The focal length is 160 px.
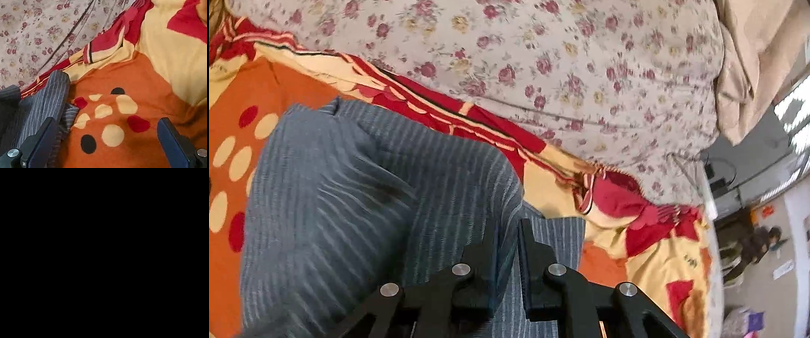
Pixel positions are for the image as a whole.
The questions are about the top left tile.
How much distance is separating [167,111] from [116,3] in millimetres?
400

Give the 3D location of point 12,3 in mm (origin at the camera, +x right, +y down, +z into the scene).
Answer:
(-351, -306, 494)

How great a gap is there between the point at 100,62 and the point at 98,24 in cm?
17.0

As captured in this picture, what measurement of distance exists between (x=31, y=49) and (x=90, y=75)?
0.986 ft

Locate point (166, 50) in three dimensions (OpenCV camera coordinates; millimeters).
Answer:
(103, -54, 248)

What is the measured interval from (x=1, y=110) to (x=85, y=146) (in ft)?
0.68

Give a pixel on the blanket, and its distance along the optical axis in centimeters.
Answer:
(195,75), 18.2 centimeters

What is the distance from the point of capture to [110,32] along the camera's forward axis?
42.0 cm

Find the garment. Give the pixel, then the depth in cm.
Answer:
(47, 101), 29.9 cm

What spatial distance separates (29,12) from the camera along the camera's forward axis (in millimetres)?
525

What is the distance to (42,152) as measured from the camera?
3.35 inches

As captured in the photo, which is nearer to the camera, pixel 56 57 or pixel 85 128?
pixel 85 128

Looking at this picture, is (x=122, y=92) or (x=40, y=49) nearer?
(x=122, y=92)

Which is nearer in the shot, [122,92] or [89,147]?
[89,147]

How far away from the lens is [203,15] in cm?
18.2

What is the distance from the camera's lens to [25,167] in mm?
66

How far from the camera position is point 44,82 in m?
0.51

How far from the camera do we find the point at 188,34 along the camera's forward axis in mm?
207

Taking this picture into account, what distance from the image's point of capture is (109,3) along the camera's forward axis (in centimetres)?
47.3
